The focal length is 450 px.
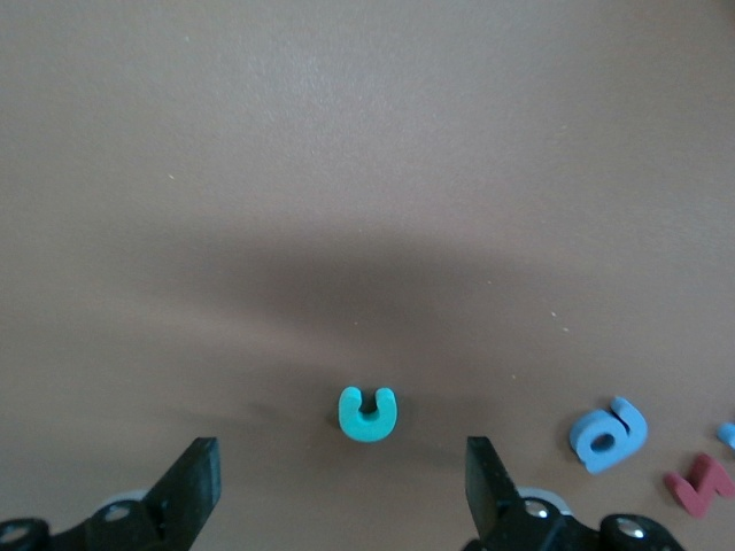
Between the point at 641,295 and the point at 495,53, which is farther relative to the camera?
the point at 641,295

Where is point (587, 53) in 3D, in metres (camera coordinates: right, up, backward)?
(0.083, 0.087, -0.169)

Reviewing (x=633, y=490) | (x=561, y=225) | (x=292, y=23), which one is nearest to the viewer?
(x=292, y=23)

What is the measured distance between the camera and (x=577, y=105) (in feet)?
0.566

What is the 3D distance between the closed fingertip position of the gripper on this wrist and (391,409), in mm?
31

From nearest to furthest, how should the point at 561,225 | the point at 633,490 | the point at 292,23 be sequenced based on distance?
the point at 292,23 < the point at 561,225 < the point at 633,490

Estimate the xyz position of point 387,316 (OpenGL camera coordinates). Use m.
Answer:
(0.007, -0.015, -0.185)

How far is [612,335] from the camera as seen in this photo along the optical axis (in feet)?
0.635

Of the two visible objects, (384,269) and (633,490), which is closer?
(384,269)

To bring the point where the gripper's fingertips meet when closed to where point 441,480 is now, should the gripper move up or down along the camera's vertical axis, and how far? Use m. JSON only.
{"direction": "down", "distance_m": 0.030}

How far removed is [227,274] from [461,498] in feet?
0.480

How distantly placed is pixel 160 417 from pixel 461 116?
0.175 meters

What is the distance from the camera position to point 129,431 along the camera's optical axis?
189 millimetres

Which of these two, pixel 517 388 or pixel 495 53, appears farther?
pixel 517 388

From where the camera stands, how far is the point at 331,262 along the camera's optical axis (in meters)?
0.179

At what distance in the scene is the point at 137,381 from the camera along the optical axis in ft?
0.604

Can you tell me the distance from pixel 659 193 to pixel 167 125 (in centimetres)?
19.7

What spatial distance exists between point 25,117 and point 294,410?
5.96 inches

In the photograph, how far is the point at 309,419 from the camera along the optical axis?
0.632ft

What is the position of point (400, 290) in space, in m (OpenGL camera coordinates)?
(0.012, -0.004, -0.183)

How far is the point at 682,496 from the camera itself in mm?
208

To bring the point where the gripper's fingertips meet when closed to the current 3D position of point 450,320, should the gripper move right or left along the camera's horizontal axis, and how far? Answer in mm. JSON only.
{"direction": "right", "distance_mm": 44}

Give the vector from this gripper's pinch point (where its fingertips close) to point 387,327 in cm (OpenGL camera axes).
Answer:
(1.7, 4.3, -2.2)

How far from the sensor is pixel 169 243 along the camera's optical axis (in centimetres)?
17.4

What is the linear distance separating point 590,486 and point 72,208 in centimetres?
25.5

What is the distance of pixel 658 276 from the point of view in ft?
0.621

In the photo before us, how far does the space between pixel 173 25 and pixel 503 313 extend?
0.168 metres
